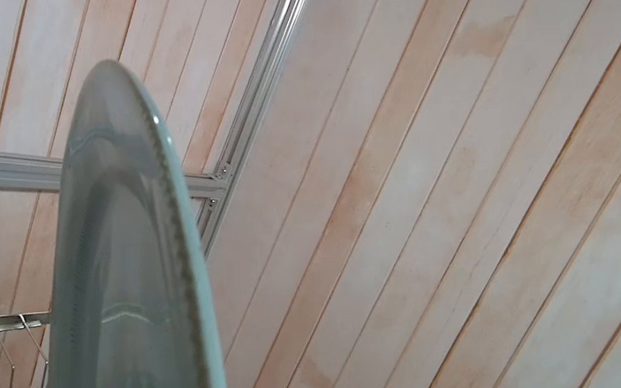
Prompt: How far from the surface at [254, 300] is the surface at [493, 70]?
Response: roughly 51.2 cm

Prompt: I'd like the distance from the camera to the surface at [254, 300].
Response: roughly 85.5 cm

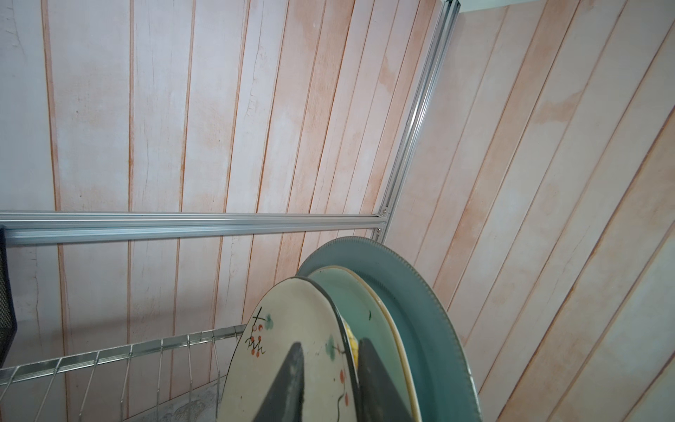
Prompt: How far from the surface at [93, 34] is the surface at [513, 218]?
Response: roughly 79.5 cm

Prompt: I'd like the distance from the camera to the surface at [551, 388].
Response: roughly 50.2 cm

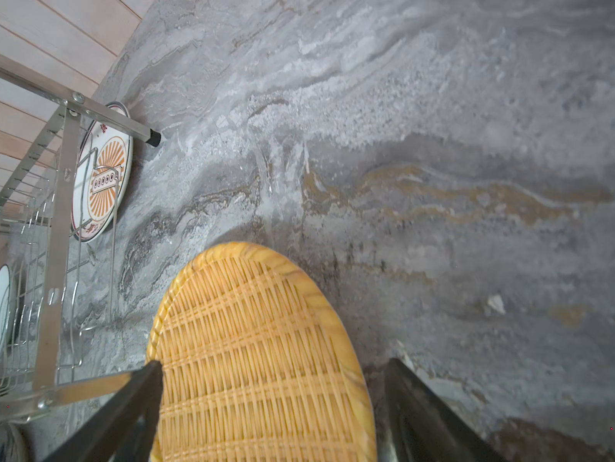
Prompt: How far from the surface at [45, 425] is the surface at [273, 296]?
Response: roughly 44.2 cm

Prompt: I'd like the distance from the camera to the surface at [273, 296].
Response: roughly 15.5 cm

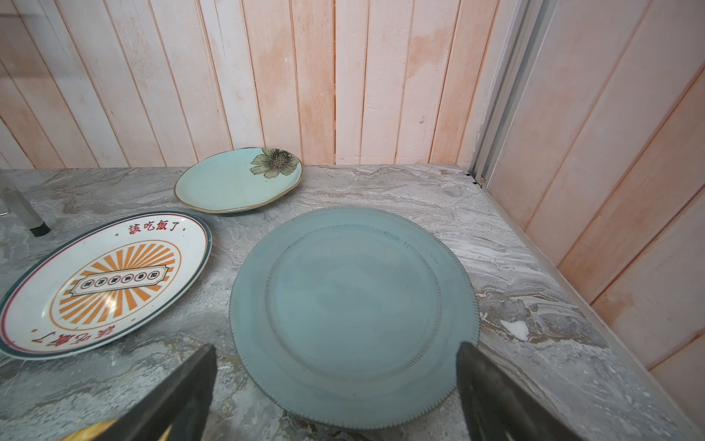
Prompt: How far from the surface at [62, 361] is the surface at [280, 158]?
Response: roughly 35.7 cm

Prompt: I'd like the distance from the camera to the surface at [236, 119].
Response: roughly 45.9 cm

